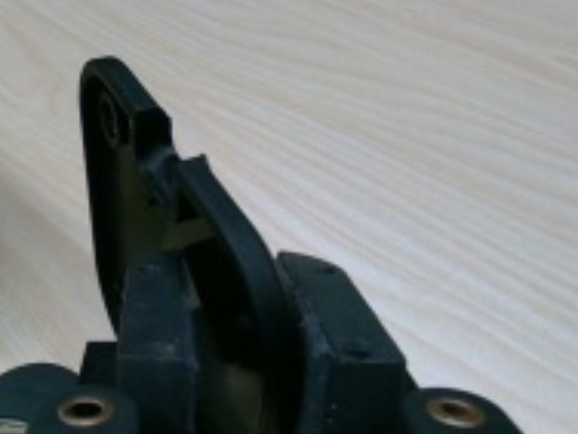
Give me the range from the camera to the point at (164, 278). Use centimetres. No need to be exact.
Approx. 10 cm
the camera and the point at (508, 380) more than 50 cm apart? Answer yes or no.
No
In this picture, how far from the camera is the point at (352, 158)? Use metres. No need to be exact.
Approx. 0.33 m
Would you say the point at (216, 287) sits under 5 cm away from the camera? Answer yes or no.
No
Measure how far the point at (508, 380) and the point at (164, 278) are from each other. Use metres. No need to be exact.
Approx. 0.18 m
